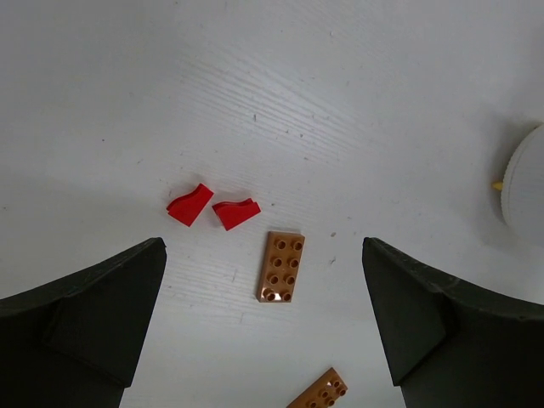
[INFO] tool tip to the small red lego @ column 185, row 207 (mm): 112
